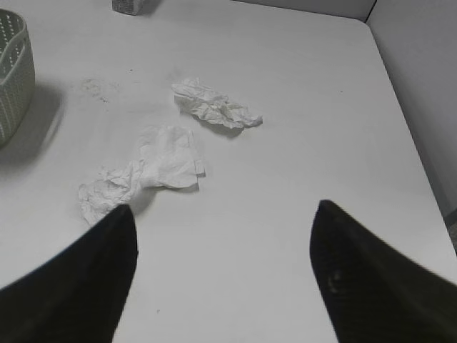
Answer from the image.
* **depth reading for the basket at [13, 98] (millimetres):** 355
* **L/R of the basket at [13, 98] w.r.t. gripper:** left
